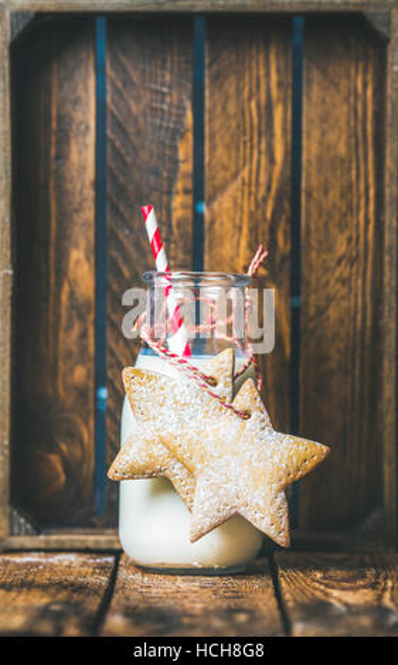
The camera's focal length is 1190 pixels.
the glass milk bottle at (156, 495) camera distance	587 millimetres
dist the glass milk bottle at (156, 495) to the wooden plank at (342, 272)	163 millimetres
distance camera to the red and white striped paper straw at (170, 299)	592 millimetres
the red and white striped paper straw at (170, 299) / the surface at (170, 68) distance	143 millimetres
the wooden plank at (342, 272) depth value	651 millimetres
the surface at (170, 68) z-depth	655 millimetres
